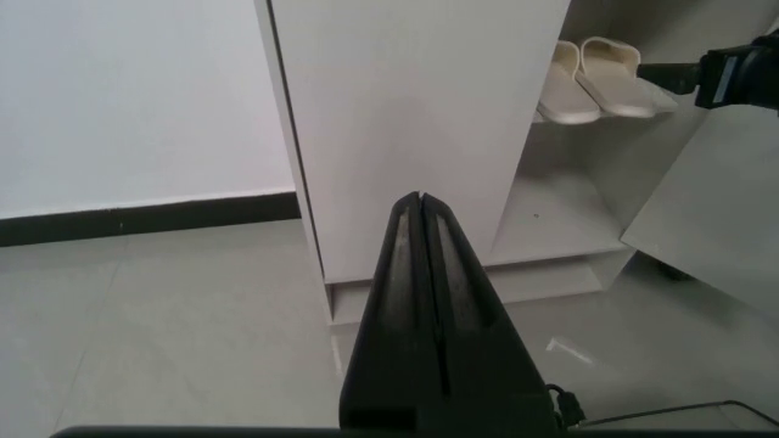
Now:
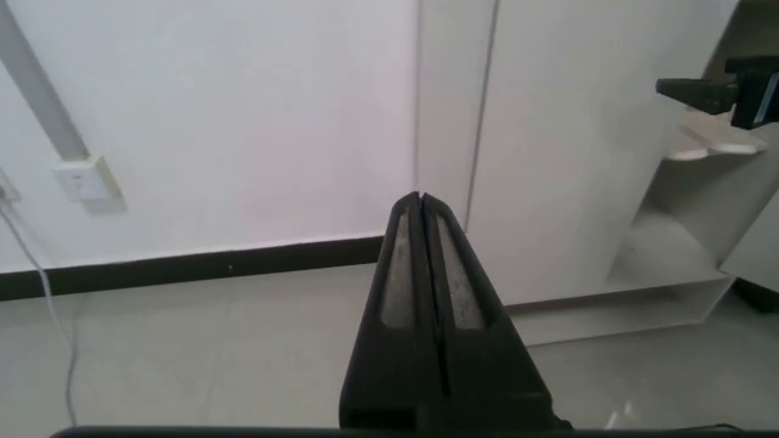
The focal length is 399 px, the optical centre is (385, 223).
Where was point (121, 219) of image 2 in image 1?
out of view
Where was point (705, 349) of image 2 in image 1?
[608, 320]
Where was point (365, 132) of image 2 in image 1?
[236, 79]
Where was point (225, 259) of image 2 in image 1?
[112, 217]
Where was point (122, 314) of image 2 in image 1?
[5, 273]
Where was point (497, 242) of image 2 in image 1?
[343, 212]
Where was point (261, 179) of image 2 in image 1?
[129, 132]
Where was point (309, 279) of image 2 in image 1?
[206, 238]
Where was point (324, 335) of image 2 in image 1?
[211, 297]
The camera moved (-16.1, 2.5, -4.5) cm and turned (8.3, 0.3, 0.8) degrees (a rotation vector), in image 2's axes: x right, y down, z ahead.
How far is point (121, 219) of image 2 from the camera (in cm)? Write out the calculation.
Same point in image 1: out of view, so can't triangulate
Estimated depth ≈ 57.8 cm
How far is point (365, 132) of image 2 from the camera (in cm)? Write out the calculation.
Same point in image 1: (236, 79)
Lens distortion: small
Corrected for the turn = (236, 79) rotated by (-8.3, -0.3, -0.8) degrees = (238, 143)
Shift in x = 238 − 365 = -127 px
Pixels from centre = 238 − 385 = -147 px
Depth = (focal length × move right − pixels from centre × move ahead) / shift = (399 × (-16.1) − (-147) × (-4.5)) / (-127) = (-6423.9 − 661.5) / (-127) = -7085.4 / (-127) = 55.8 cm
